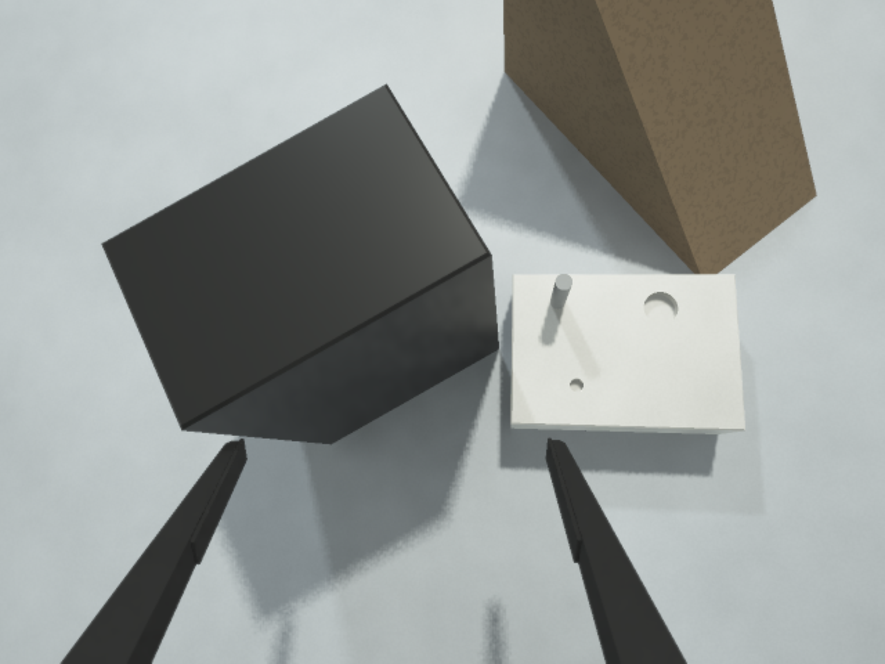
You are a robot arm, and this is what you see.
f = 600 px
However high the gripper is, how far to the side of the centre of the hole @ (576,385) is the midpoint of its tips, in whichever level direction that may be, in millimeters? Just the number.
51
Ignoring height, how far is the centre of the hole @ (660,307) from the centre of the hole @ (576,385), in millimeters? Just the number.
38
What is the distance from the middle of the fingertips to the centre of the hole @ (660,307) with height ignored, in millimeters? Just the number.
88
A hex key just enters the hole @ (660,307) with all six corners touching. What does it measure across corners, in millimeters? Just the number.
11
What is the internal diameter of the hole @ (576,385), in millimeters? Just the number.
4
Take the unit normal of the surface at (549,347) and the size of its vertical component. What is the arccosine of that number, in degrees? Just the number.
0
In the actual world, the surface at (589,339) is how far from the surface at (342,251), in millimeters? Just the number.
102
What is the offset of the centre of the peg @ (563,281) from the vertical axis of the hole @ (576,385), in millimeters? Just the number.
29
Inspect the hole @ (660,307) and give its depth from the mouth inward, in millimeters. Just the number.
4
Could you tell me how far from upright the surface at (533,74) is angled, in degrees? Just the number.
0
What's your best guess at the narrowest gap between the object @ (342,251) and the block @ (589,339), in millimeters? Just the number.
4
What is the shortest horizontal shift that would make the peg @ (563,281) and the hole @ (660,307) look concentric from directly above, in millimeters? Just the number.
33
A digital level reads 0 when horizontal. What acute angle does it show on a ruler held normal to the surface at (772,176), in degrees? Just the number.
46
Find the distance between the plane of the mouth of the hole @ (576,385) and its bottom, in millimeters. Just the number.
3
